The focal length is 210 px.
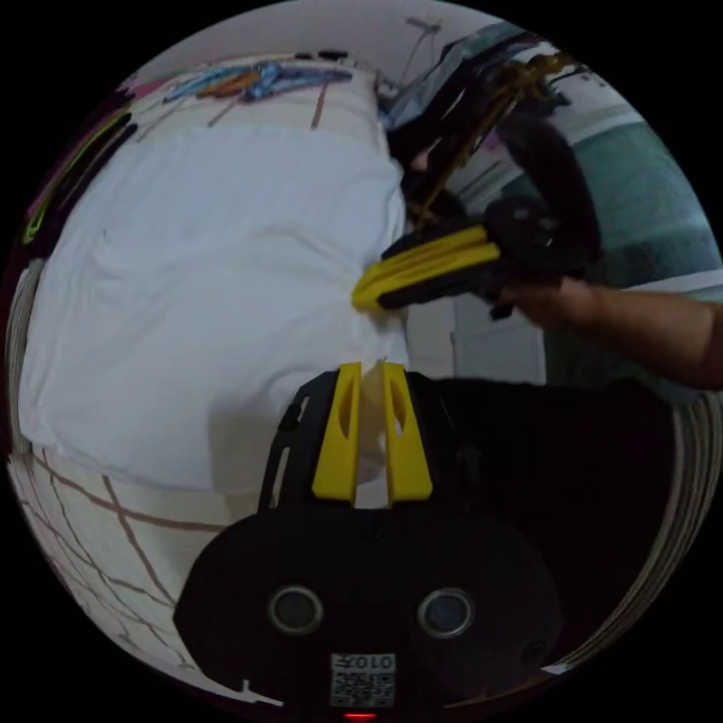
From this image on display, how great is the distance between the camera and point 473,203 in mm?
1245
